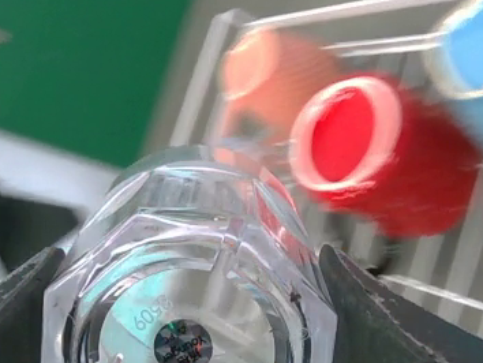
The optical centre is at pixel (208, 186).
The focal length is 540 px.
Q1. Where in 3D space is the red mug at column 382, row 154, relative to the camera? Use the camera axes x right, y down, z forward and give the answer in centimetres.
A1. [9.4, -1.7, 28.8]

